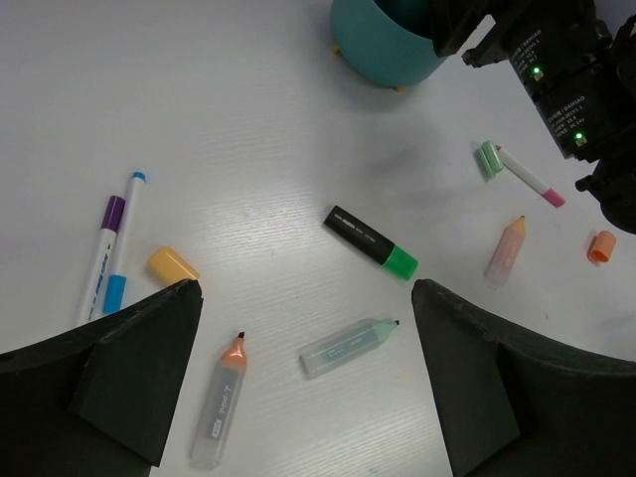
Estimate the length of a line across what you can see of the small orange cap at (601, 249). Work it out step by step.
True size ≈ 4.6 cm
Opposite edges: (596, 263), (608, 231)
Apparent size = √((608 − 596)² + (263 − 231)²) = 34 px
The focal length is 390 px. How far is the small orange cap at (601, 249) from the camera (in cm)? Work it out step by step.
Distance from the camera = focal length × true size ÷ apparent size = 390 × 4.6 ÷ 34 = 52.8 cm
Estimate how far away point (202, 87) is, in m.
0.384
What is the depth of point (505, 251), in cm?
44.7
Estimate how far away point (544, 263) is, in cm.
47.4
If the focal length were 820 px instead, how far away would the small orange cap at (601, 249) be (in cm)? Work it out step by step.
Distance from the camera = focal length × true size ÷ apparent size = 820 × 4.6 ÷ 34 = 110.9 cm
